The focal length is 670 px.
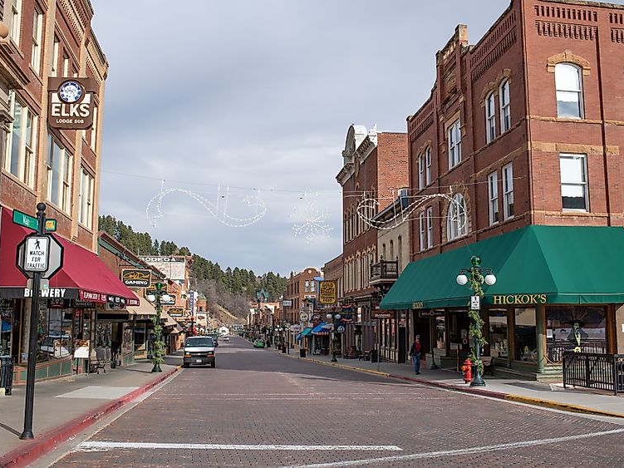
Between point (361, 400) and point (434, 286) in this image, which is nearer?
point (361, 400)

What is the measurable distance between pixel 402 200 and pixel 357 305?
16830mm

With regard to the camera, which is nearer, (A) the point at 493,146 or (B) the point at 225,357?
(A) the point at 493,146

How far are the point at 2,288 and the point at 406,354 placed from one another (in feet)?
90.3

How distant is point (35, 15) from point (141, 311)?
1967cm

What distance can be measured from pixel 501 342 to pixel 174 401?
13972mm

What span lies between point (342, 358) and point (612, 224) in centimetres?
3220

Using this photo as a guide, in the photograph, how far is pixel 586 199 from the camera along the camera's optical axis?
2426cm

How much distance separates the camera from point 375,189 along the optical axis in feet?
161

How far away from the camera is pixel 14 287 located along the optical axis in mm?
16633

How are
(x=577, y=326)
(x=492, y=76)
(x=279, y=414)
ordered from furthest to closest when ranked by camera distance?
1. (x=492, y=76)
2. (x=577, y=326)
3. (x=279, y=414)

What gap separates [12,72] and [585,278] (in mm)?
17821

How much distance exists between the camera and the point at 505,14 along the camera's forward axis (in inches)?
1032

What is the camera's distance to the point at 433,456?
9.83 m

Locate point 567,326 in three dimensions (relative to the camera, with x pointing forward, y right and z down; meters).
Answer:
(23.48, 8.95, 3.23)

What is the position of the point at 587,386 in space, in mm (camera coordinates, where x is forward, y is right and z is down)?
(19518, 8012, 4455)

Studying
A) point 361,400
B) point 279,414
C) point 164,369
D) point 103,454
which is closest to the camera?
point 103,454

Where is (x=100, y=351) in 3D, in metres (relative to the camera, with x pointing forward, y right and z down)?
(29.27, -9.35, 5.17)

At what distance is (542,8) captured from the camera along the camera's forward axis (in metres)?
25.0

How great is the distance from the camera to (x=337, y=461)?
30.6ft

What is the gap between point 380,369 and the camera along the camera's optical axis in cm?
3483

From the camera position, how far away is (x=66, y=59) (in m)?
24.9

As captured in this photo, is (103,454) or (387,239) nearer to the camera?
(103,454)
